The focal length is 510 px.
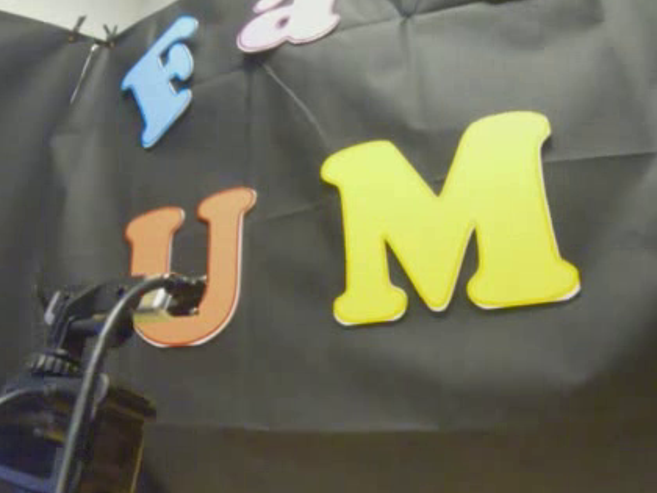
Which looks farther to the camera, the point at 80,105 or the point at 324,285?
the point at 80,105

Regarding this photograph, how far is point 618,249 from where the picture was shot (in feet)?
1.86

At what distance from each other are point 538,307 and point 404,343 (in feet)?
0.64

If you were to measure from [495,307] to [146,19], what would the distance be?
1.35 metres

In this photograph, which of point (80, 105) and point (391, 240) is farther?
point (80, 105)

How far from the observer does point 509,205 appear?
66.5cm

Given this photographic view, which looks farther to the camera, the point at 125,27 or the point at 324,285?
the point at 125,27

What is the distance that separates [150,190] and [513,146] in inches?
28.99

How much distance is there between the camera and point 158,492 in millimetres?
797

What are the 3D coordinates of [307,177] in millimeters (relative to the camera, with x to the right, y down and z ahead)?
(-38, -133, 848)

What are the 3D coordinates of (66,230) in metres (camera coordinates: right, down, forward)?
(-0.637, -0.067, 1.101)

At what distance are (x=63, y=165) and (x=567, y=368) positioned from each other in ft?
4.16

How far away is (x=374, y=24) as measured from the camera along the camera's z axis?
0.90 metres

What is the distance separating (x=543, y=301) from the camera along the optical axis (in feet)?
1.99

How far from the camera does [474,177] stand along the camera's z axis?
70.3 centimetres

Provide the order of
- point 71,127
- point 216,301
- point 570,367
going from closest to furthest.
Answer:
point 570,367 < point 216,301 < point 71,127

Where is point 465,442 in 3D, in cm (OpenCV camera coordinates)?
(17.9, 29.2, 60.0)

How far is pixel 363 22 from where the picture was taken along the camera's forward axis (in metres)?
0.91

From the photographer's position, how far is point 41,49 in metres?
1.22

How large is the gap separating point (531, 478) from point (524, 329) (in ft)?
0.75

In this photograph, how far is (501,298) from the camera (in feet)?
2.08

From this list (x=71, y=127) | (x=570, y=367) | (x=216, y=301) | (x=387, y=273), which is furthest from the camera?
(x=71, y=127)

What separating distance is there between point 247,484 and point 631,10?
1105mm
